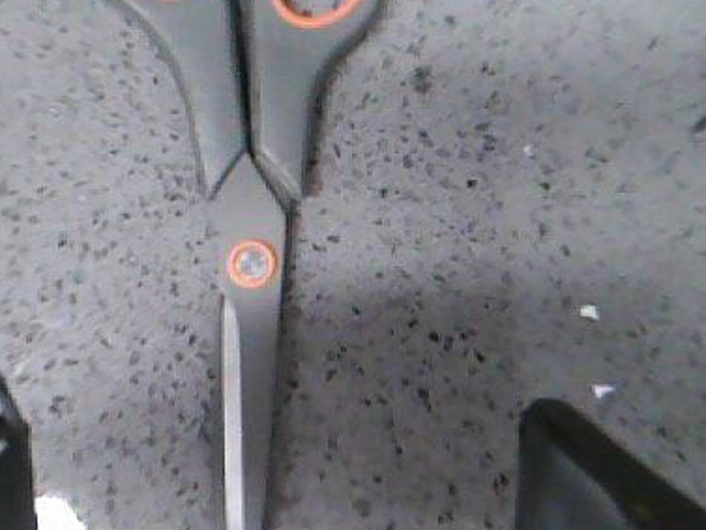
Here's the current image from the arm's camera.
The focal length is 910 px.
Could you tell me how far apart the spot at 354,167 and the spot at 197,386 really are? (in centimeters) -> Straight line: 6.1cm.
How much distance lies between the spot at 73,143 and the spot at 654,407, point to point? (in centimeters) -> Somewhere around 14.5cm.
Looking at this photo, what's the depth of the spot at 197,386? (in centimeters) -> It's roughly 20.3cm from the lens.
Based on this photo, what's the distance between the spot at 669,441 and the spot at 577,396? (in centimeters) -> ~2.3cm
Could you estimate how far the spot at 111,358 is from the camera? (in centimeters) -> 20.0cm, roughly.
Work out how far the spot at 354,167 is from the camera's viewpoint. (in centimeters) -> That's 21.2cm.
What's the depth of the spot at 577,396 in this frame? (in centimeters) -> It's about 21.5cm away.
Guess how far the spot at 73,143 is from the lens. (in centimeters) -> It's about 20.3cm away.
